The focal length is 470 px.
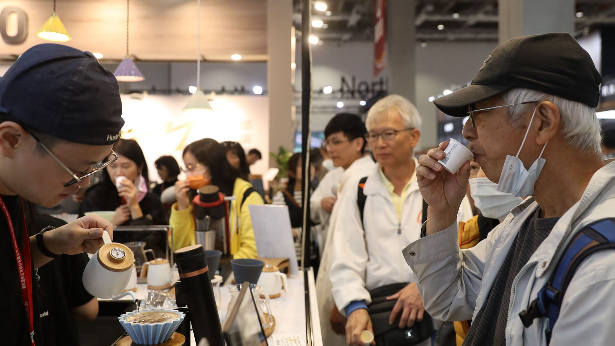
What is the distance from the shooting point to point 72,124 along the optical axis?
1049 millimetres

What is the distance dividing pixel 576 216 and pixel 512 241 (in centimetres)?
32

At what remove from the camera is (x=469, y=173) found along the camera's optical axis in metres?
1.53

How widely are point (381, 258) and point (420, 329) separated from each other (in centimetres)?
40

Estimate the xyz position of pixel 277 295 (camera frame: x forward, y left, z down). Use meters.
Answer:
(2.31, 0.15, 0.60)

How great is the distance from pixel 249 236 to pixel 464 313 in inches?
69.4

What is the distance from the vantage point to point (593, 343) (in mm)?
891

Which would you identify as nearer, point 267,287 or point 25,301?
point 25,301

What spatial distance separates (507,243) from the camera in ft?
4.49

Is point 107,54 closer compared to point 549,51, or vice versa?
point 549,51

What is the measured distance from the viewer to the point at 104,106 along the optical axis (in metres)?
1.10

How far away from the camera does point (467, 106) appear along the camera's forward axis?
1.32 meters

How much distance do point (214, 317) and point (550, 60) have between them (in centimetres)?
111

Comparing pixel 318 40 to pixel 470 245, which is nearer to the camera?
pixel 470 245

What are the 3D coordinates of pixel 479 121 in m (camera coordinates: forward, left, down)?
(1.30, -0.47, -0.14)

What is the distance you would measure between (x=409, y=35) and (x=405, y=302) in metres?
10.2

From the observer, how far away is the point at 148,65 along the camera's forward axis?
44.7ft

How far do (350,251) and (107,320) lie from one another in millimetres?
1425

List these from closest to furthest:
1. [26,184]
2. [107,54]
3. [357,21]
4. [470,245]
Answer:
1. [26,184]
2. [470,245]
3. [107,54]
4. [357,21]

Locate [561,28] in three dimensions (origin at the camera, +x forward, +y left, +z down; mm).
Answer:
(4928, -2636, -1504)

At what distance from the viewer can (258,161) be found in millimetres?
8196

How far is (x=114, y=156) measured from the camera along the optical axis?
1.30 meters

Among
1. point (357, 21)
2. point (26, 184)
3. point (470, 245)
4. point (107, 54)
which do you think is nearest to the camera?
point (26, 184)
